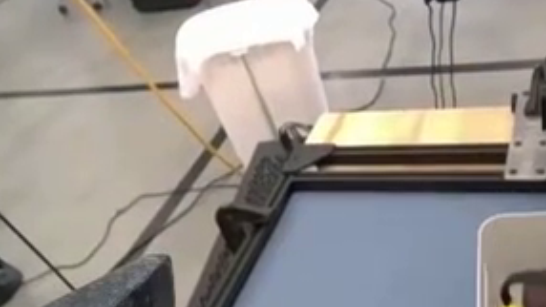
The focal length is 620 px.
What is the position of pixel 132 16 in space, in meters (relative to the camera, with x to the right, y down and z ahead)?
(-0.926, -0.922, 4.323)

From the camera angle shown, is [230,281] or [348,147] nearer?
[230,281]

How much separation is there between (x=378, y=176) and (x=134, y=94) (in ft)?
8.93

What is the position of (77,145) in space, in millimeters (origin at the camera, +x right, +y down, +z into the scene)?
(-917, -34, 3069)

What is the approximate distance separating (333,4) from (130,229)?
5.786 feet

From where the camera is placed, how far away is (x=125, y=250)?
229.5cm

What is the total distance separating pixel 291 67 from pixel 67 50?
258.6cm

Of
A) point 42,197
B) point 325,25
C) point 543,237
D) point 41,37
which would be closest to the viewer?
point 543,237

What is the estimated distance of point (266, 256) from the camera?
2.455ft

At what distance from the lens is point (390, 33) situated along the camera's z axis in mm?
2972

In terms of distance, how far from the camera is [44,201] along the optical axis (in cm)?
275.2

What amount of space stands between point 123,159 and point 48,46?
1823mm

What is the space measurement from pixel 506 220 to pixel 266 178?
37.1cm

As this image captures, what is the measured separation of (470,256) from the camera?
0.64 m

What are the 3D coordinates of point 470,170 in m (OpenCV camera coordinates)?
(0.243, 0.021, 0.734)

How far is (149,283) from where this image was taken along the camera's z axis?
0.09 m

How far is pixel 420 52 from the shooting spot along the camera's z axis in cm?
273.2

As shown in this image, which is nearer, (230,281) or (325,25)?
(230,281)

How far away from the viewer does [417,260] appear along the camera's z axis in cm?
66.5

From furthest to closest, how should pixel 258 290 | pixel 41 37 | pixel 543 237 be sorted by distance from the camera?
pixel 41 37 → pixel 258 290 → pixel 543 237

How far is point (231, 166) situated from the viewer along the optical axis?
8.262 feet

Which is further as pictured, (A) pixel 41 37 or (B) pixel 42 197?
(A) pixel 41 37

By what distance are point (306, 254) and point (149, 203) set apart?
1.84 m
